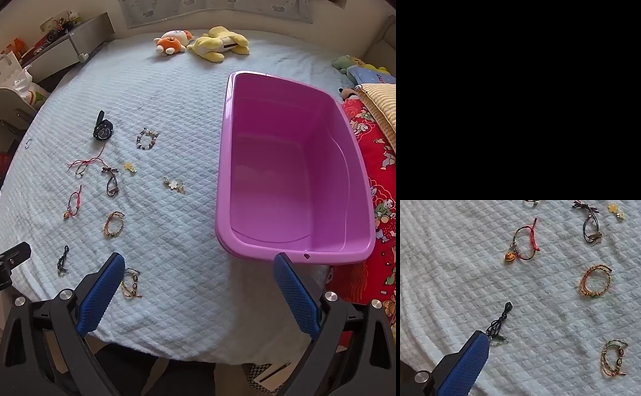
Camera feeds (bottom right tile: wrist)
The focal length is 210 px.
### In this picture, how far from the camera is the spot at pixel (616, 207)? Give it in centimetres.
35.9 centimetres.

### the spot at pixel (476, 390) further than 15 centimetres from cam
Yes.

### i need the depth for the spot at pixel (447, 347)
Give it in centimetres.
39.9 centimetres.

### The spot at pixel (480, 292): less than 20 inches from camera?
Yes.

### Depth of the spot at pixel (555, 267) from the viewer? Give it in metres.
0.379 metres.

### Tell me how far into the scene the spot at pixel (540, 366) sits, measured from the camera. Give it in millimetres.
363 millimetres.

